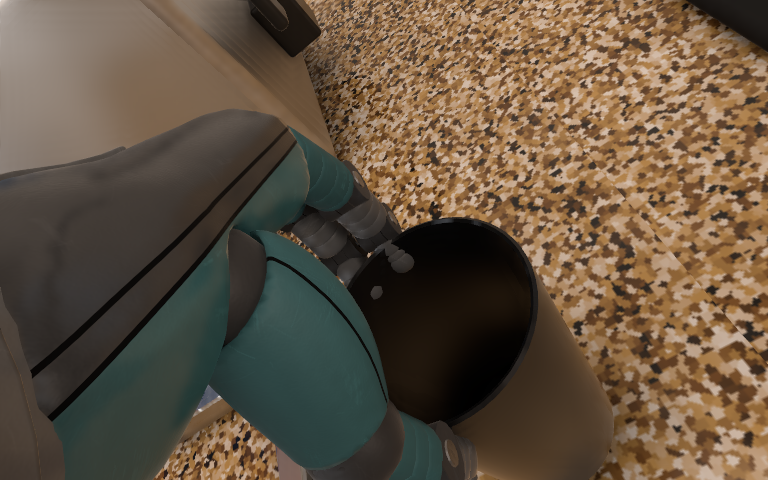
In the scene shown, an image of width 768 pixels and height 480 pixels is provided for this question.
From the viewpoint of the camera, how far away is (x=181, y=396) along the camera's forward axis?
0.07 m

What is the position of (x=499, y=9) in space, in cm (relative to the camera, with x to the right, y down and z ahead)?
(9.7, -19.3, 44.9)

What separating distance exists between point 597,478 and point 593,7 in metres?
0.32

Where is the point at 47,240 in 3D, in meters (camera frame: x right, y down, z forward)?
(-0.038, 0.000, 0.061)

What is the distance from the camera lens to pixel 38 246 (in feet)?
0.20

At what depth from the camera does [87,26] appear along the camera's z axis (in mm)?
328

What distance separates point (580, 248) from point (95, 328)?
28.5 centimetres

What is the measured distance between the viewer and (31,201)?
65mm

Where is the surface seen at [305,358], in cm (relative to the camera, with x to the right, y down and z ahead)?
(-1.3, 2.0, 9.1)

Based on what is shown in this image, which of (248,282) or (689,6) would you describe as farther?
(689,6)

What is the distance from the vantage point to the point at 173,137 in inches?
4.02

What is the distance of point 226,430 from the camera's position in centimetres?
39.3

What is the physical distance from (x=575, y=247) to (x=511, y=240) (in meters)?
0.15

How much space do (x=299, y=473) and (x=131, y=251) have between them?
0.926 feet

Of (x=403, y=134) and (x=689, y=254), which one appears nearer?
(x=689, y=254)

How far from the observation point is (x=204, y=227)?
0.264ft

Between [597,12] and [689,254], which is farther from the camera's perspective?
[597,12]

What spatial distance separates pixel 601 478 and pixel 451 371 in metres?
0.08

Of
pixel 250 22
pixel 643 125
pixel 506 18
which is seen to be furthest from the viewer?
pixel 250 22

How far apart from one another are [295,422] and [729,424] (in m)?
0.22

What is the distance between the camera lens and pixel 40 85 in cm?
34.5

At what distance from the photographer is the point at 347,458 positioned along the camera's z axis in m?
0.10

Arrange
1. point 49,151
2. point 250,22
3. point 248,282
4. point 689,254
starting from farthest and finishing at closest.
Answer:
point 250,22, point 49,151, point 689,254, point 248,282
